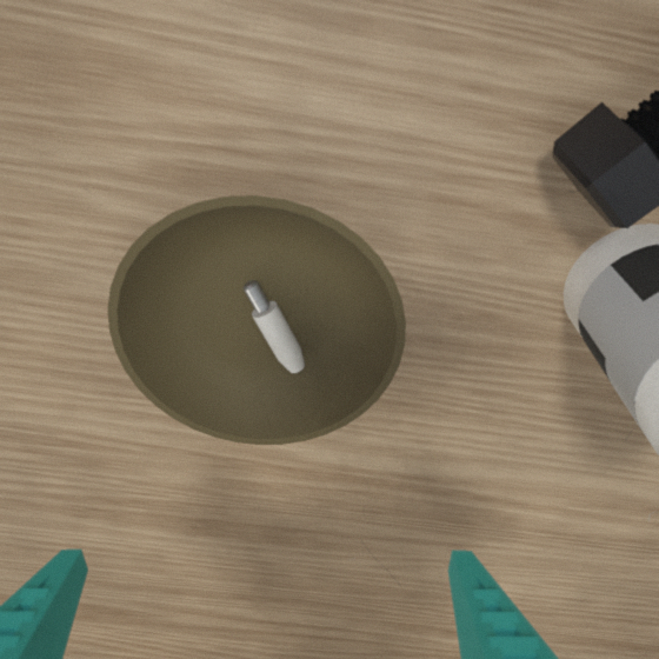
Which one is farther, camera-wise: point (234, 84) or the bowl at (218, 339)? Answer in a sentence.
Comparing how far point (234, 84) and the bowl at (218, 339) are from the camera, the farther is the bowl at (218, 339).

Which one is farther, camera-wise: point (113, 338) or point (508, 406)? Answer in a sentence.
Comparing how far point (113, 338) and point (508, 406) are from the camera, the farther is point (508, 406).

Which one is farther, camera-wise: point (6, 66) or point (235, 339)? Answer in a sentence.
Comparing how far point (6, 66) and point (235, 339) are from the camera, the farther is point (235, 339).

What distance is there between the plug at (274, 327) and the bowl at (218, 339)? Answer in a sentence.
The distance of the plug at (274, 327) from the bowl at (218, 339) is about 2.6 cm.

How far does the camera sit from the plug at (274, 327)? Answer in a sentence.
In this image, the depth of the plug at (274, 327) is roughly 19.7 cm.

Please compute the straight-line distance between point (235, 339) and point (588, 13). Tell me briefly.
Point (235, 339) and point (588, 13) are 14.7 cm apart.

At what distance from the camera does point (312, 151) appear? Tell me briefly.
The camera's distance to point (312, 151) comes out to 17.8 cm.

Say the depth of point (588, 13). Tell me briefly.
The z-distance from the camera to point (588, 13) is 15.7 cm.

